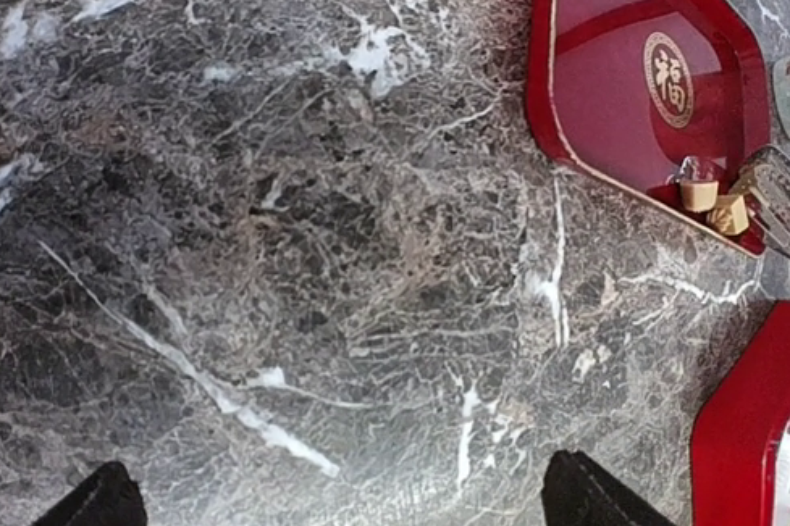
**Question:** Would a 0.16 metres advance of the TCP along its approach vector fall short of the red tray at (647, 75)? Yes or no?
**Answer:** yes

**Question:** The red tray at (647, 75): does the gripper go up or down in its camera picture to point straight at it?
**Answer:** Go up.

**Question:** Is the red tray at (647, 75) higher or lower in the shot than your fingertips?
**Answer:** The red tray at (647, 75) is higher in the shot.

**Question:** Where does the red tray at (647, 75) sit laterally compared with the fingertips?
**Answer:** About 0.164 metres to the right, I think.

